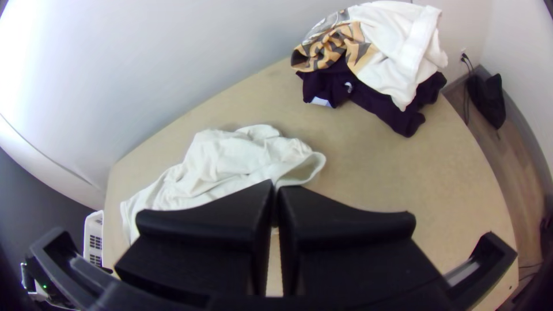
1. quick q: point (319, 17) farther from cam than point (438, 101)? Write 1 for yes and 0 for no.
1
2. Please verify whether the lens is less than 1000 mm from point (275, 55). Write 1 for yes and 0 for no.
1
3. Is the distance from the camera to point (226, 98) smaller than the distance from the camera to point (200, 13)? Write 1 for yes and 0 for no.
0
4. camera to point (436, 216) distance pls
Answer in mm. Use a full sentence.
Point (436, 216) sits 202 mm from the camera.
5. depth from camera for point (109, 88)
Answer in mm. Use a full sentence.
From the viewpoint of this photo, point (109, 88) is 462 mm away.
